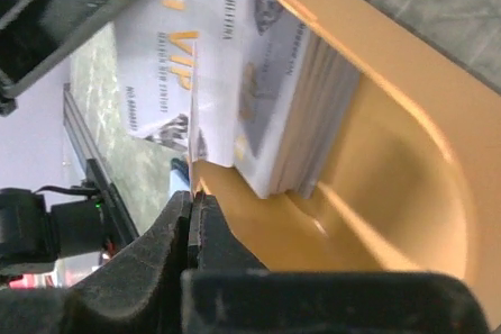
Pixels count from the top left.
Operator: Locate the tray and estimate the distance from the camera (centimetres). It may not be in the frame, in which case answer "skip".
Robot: (449, 158), 10.8 centimeters
